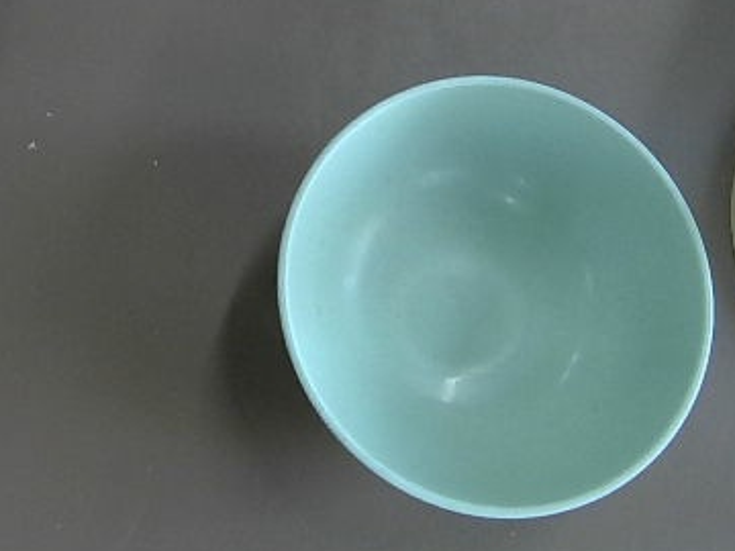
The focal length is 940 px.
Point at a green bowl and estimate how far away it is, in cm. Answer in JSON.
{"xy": [497, 286], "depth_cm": 33.7}
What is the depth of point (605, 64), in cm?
36.9
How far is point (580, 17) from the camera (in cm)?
37.3
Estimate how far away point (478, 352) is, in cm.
33.3
